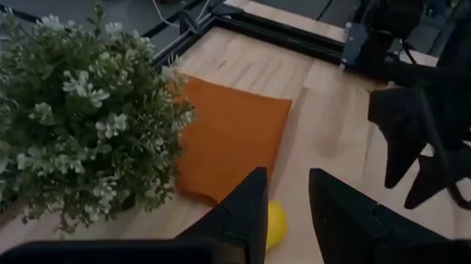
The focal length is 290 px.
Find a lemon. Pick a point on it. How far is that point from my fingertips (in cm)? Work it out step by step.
Where the fingertips would meet: pixel (289, 185), depth ≈ 11.0 cm
Lemon: pixel (275, 223), depth ≈ 32.9 cm
Ahead = object depth - fingertip depth = 32.9 - 11.0 = 21.9 cm
Right of the fingertips ≈ 0.4 cm
Down from the fingertips ≈ 8.2 cm
Distance = √(ahead² + right² + down²) = √(21.9² + 0.4² + 8.2²) = 23.4 cm
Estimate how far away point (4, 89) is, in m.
0.206
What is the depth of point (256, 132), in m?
0.462
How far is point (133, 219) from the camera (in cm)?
34.6
